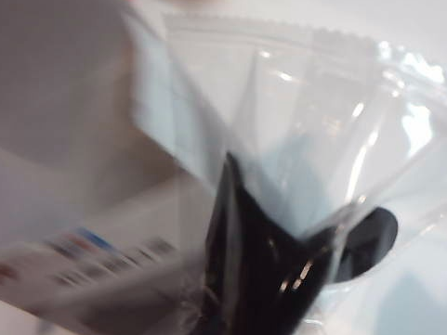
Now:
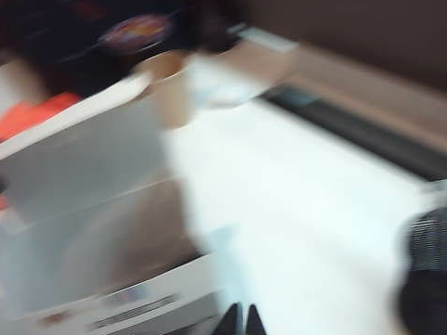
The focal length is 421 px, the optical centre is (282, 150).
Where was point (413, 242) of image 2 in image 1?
out of view
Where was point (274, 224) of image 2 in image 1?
[341, 88]
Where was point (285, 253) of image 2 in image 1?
[355, 123]
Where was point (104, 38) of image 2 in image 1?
out of view
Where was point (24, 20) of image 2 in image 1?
out of view
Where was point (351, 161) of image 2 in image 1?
out of view
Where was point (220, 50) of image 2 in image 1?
out of view
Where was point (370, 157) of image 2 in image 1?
out of view
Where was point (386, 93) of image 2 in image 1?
out of view
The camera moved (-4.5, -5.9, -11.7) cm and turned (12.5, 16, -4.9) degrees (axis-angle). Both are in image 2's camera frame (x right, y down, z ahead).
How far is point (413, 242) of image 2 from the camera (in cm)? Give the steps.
Match in image 1: out of view, so can't triangulate
Depth by eye: about 35.8 cm
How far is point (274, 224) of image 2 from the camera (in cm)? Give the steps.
Match in image 1: (341, 88)
Lens distortion: small
Without the rotation = (341, 88) rotated by (-12.5, -16, 4.9) degrees = (223, 181)
Disparity in x = 223 - 274 = -51 px
Pixels from centre = 223 - 282 = -59 px
Depth = (focal length * move right - pixels from centre * move ahead) / disparity = (421 * (-4.5) - (-59) * (-11.7)) / (-51) = (-1894.5 - 690.3) / (-51) = -2584.8 / (-51) = 50.7 cm
